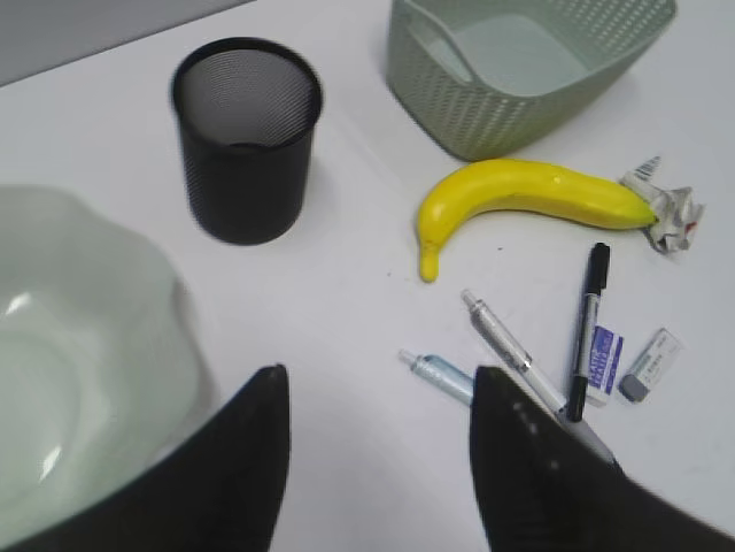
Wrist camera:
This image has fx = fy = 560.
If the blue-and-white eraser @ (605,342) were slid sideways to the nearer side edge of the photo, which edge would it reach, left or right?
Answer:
right
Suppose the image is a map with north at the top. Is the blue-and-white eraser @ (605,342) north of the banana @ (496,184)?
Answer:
no
